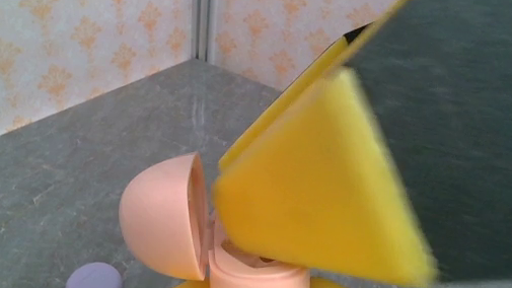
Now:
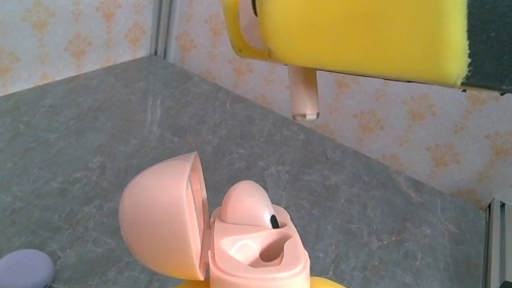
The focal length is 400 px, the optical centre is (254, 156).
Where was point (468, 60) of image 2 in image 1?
moved
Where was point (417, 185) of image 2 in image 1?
hidden
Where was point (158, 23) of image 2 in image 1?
[198, 27]
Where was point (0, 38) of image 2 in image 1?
[53, 57]
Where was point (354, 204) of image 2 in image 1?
hidden
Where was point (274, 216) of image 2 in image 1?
moved
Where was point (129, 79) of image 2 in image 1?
[174, 85]
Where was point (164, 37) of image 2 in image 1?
[204, 39]
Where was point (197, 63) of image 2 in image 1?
[238, 63]
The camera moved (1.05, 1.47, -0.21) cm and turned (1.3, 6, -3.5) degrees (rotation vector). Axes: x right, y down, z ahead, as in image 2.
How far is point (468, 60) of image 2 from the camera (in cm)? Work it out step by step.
In image 1: it moved, so can't triangulate
Depth ≈ 7.3 cm
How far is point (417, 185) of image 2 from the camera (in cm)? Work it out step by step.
In image 1: hidden, so can't triangulate
Depth ≈ 65.5 cm
